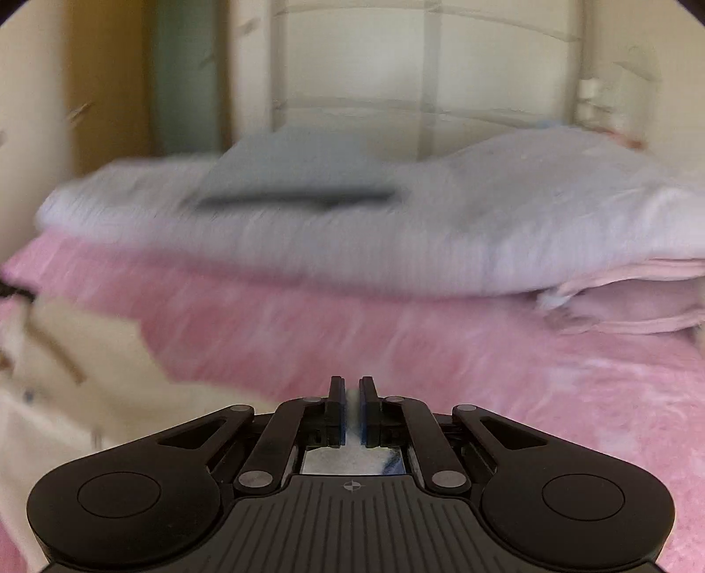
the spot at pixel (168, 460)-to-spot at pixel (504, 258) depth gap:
37 centimetres
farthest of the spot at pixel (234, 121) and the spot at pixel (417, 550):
the spot at pixel (234, 121)
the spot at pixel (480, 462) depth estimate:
7 centimetres
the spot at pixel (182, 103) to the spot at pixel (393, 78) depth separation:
28 centimetres
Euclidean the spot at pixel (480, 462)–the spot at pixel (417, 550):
3 centimetres
